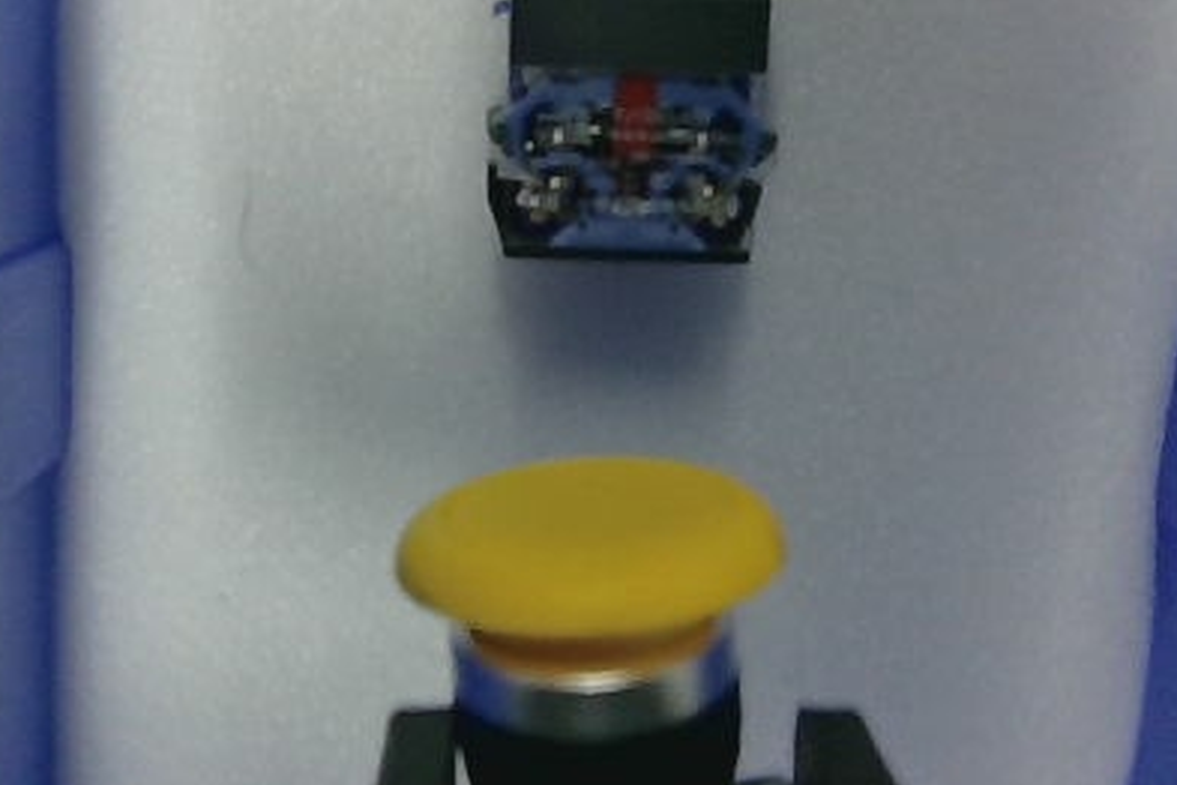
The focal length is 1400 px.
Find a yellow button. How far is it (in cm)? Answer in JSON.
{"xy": [567, 546], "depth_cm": 14.6}
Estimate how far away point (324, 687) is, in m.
0.227
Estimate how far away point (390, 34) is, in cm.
20.1
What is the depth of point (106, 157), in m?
0.204
